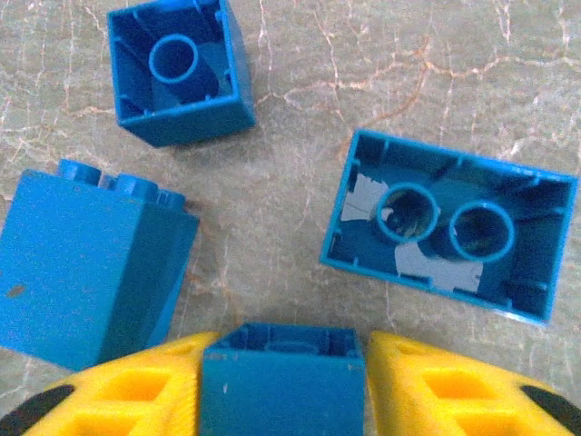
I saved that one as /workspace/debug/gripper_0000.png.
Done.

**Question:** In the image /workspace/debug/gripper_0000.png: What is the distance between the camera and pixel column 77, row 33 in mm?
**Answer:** Approx. 120mm.

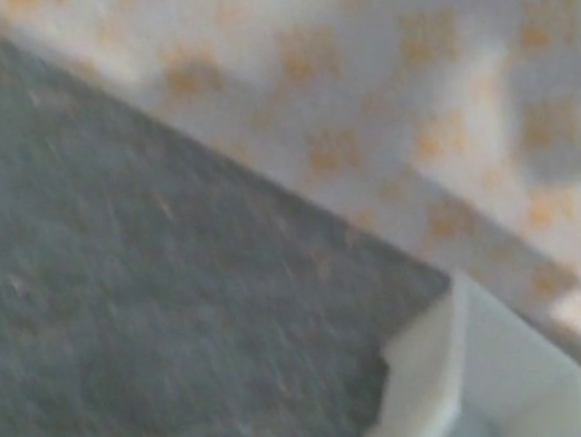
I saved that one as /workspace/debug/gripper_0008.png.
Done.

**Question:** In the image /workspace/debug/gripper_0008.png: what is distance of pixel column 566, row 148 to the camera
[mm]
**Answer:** Approx. 622mm.

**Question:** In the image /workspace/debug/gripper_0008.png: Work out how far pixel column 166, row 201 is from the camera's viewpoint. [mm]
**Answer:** Approx. 470mm.

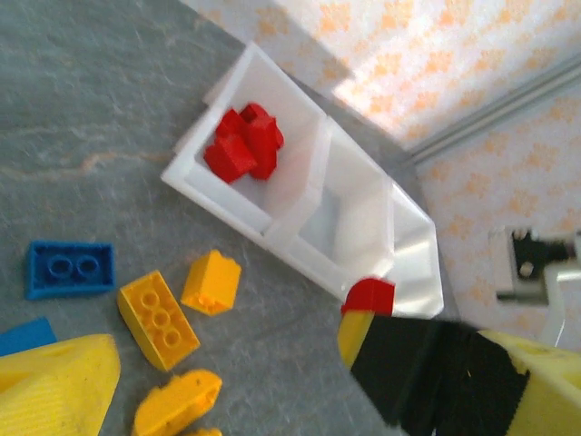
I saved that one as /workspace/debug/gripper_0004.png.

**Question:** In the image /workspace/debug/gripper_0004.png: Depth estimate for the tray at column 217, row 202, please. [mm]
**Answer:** Approx. 316mm.

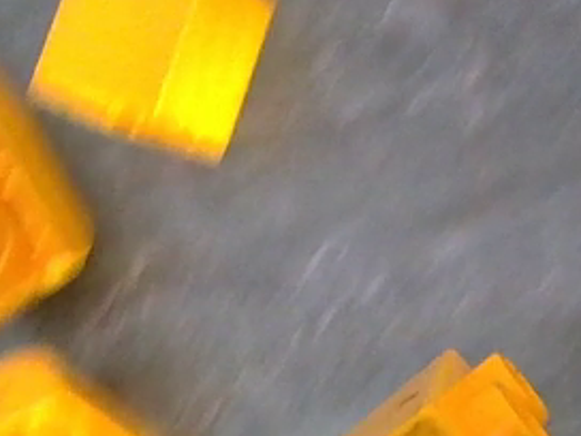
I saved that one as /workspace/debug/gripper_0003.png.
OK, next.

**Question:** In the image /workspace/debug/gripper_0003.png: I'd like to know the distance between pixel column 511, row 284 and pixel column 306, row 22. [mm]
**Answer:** Approx. 78mm.

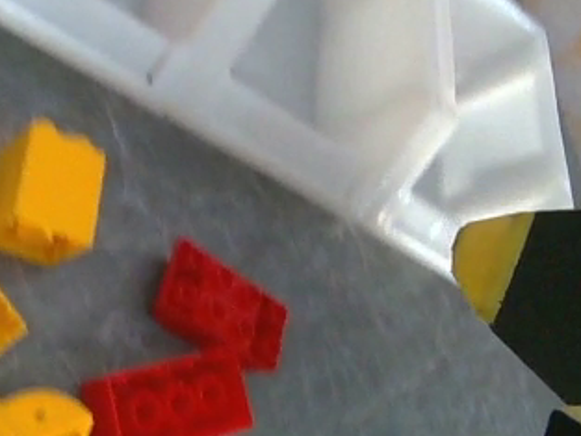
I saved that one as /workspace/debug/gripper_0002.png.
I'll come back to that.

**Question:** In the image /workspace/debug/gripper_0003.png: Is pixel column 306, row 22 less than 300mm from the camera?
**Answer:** Yes.

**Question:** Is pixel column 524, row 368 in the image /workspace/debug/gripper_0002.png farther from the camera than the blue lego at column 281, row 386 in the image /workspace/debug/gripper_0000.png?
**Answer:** Yes.

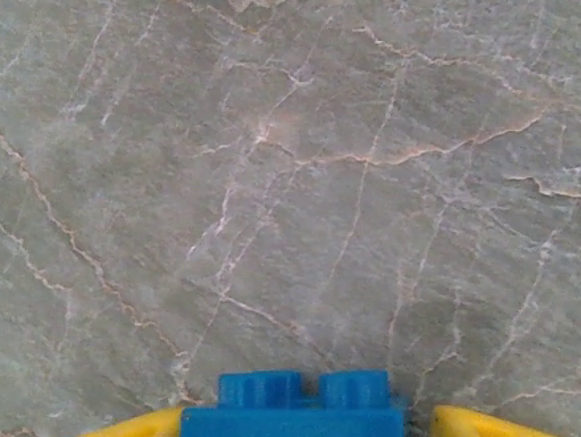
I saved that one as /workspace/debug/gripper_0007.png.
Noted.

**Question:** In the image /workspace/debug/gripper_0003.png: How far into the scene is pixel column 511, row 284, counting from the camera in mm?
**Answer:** Approx. 169mm.

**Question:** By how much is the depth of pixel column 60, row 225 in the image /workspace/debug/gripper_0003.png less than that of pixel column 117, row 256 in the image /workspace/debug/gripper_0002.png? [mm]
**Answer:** 107mm.

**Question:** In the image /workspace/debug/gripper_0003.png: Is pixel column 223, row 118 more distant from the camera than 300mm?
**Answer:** No.

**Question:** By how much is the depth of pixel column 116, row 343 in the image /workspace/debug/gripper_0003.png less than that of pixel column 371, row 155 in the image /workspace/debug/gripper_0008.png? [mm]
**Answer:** 408mm.

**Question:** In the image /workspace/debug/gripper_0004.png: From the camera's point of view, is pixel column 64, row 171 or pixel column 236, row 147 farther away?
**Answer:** Pixel column 236, row 147.

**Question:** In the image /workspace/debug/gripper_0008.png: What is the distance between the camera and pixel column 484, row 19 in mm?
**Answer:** Approx. 538mm.

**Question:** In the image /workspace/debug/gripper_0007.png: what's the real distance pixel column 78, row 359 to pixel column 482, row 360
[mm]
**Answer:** Approx. 86mm.

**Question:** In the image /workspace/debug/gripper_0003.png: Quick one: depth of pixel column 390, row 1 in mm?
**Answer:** Approx. 189mm.

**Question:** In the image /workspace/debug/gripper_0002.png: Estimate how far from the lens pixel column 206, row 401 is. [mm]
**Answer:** Approx. 287mm.

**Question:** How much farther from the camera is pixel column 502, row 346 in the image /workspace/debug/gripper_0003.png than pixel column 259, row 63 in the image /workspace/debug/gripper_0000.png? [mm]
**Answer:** 58mm.

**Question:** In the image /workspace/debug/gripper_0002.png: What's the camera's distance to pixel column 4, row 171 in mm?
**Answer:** Approx. 256mm.

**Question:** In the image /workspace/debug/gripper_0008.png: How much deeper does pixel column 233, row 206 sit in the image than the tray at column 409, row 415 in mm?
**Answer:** Approx. 123mm.

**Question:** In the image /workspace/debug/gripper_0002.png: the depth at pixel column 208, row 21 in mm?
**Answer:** Approx. 291mm.

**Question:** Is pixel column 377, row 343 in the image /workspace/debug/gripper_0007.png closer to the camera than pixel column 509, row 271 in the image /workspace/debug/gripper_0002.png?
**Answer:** Yes.

